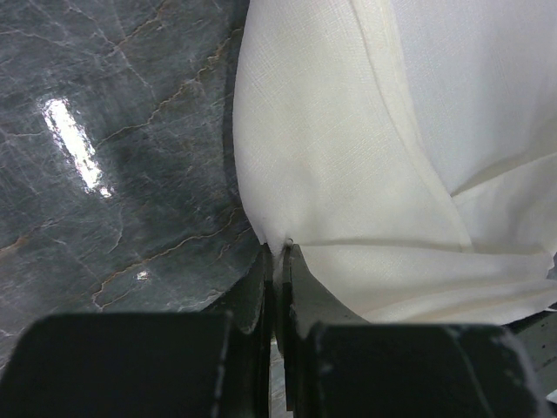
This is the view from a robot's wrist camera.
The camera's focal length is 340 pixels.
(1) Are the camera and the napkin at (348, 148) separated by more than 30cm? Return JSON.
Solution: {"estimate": false}
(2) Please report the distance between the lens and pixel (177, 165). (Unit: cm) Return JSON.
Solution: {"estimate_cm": 13.4}
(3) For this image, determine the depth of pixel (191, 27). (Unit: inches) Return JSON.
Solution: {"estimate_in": 4.7}
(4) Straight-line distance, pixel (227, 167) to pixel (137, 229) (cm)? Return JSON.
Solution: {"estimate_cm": 4.4}
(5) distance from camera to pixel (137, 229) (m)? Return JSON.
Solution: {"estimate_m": 0.137}
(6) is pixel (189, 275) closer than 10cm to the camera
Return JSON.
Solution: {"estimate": false}
